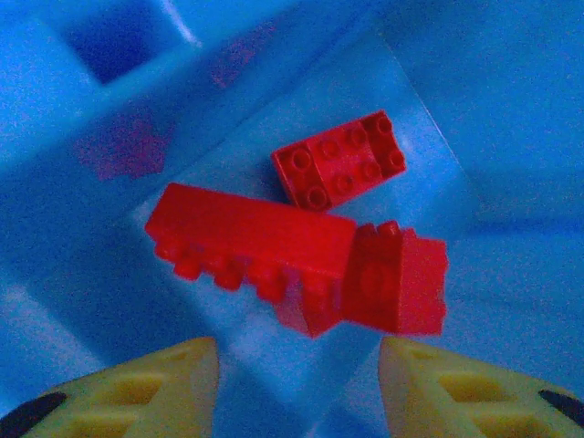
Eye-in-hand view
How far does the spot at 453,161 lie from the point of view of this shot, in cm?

~21.4 centimeters

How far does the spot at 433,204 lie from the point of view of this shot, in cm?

~20.5 centimeters

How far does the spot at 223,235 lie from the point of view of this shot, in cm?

~11.2 centimeters

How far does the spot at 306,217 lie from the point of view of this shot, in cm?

~11.2 centimeters

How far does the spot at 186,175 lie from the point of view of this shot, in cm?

~14.6 centimeters

